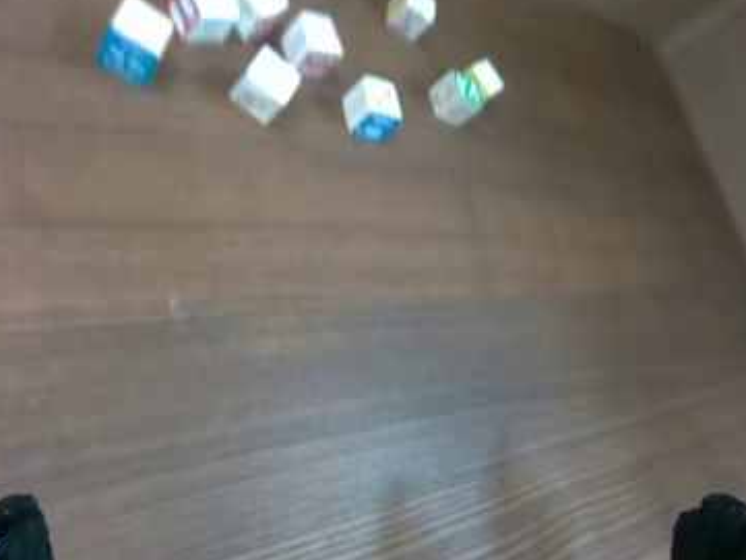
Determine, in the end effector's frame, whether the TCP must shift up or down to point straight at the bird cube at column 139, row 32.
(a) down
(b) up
(b)

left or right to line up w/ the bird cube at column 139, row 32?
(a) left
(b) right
(a)

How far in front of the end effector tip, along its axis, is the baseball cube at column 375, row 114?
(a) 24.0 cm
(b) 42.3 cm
(b)

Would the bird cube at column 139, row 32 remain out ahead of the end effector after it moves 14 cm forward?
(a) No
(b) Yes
(b)

